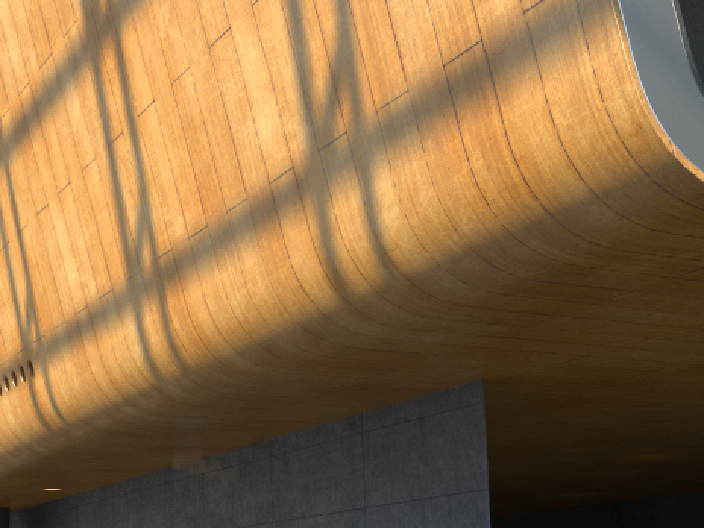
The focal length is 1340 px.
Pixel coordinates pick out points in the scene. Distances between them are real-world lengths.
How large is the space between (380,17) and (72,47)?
3752mm

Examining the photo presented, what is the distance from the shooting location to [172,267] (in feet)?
28.0

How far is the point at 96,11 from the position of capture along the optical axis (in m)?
8.90

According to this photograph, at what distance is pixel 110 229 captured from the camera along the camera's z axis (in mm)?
9333

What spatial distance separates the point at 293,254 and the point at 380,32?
1450 mm

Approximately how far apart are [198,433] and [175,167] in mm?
3369

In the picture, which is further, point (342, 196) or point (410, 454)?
point (410, 454)

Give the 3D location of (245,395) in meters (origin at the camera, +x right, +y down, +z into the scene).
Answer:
(-0.74, 0.90, 9.15)

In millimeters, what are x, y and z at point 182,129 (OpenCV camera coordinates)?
(-1005, -782, 8104)

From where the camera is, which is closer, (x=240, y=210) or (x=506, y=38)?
(x=506, y=38)

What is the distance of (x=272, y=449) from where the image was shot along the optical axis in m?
11.5

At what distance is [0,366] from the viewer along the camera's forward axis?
476 inches

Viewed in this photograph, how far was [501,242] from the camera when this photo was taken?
5.91 meters

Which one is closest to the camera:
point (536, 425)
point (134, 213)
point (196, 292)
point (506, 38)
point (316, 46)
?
point (506, 38)

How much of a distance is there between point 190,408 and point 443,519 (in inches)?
80.9

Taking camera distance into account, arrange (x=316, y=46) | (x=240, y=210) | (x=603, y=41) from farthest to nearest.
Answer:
(x=240, y=210) → (x=316, y=46) → (x=603, y=41)

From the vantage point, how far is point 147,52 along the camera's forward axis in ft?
27.4

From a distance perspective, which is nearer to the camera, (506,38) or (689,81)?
(689,81)

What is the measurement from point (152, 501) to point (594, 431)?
486 centimetres

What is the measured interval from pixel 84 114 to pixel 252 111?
242cm

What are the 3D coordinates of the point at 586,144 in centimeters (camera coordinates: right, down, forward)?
(89, -44, 522)

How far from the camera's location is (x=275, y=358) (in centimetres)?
808

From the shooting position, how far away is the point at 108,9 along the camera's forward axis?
873 cm
